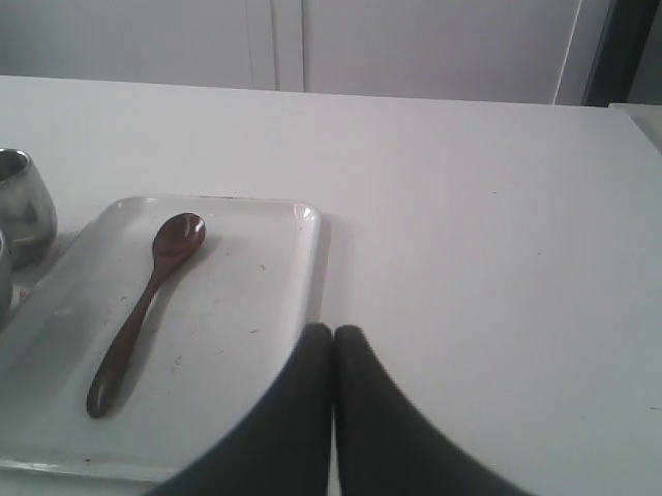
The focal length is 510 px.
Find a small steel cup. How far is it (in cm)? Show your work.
Position in the image: (21, 207)
Opposite edges: (28, 156), (28, 265)
Apparent size = 265 - 156 = 109 px
True size ≈ 8.7 cm
Distance = focal length × true size / apparent size = 510 × 8.7 / 109 = 40.7 cm
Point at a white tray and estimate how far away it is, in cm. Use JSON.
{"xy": [249, 321], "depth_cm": 36.2}
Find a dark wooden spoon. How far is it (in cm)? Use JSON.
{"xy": [146, 302], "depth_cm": 37.1}
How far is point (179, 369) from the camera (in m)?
0.327
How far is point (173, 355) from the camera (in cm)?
33.6
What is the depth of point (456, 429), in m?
0.290
